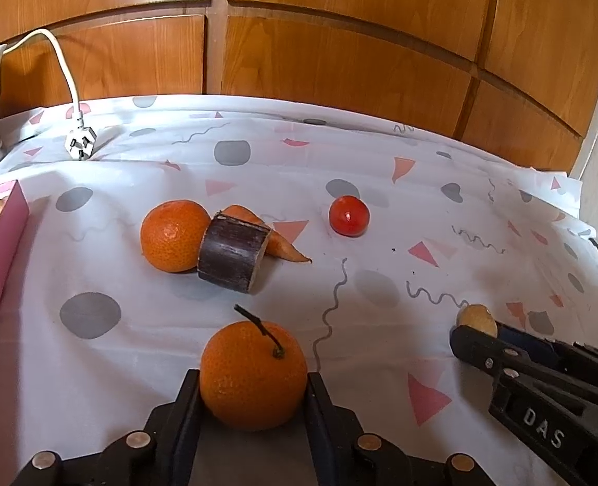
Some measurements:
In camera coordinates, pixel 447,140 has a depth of 45 centimeters.
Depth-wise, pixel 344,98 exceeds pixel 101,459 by 36 centimeters.
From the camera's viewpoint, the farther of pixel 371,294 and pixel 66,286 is pixel 371,294.
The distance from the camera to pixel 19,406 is 8 centimeters.
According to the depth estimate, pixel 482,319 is 16 centimeters from the camera.
